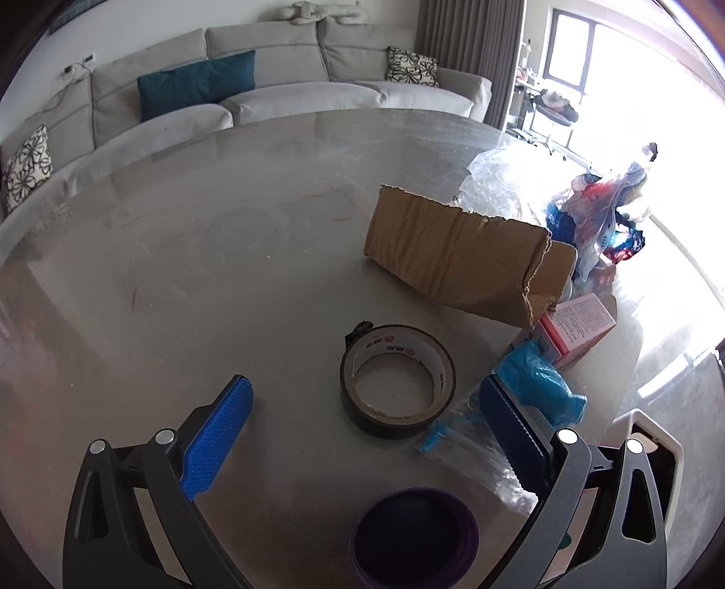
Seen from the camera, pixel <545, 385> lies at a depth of 4 in.
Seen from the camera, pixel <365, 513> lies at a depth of 3 in.
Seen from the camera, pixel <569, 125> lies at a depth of 75 in.
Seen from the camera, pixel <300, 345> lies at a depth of 5 in.
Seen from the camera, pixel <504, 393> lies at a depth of 4 in.
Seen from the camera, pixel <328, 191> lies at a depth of 9 in.
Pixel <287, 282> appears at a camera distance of 6 in.
